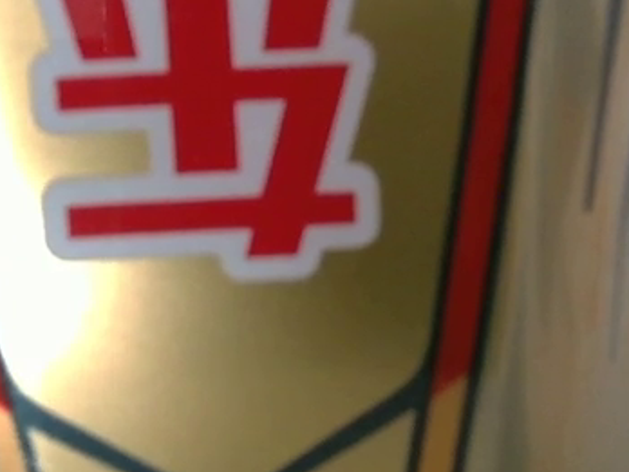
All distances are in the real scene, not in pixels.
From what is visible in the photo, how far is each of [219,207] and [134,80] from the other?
0.036 feet

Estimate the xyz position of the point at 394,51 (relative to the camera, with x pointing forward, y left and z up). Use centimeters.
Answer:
(5.3, -0.6, 1.4)

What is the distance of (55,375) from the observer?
5.2 centimetres

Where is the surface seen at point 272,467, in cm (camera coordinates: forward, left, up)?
(5.5, 0.3, -1.8)

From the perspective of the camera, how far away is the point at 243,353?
0.053m

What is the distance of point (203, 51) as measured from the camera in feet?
0.165

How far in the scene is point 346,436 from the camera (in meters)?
0.056

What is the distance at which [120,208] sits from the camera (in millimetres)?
51

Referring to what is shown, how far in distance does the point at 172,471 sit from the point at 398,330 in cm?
2.0

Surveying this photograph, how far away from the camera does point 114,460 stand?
0.053 metres

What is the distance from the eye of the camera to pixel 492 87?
0.185 ft

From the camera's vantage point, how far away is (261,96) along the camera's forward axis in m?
0.052

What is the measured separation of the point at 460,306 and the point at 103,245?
2.8 centimetres

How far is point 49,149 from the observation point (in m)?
0.050

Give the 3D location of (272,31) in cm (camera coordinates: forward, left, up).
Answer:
(5.1, 0.3, 1.5)

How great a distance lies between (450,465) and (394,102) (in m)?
0.029
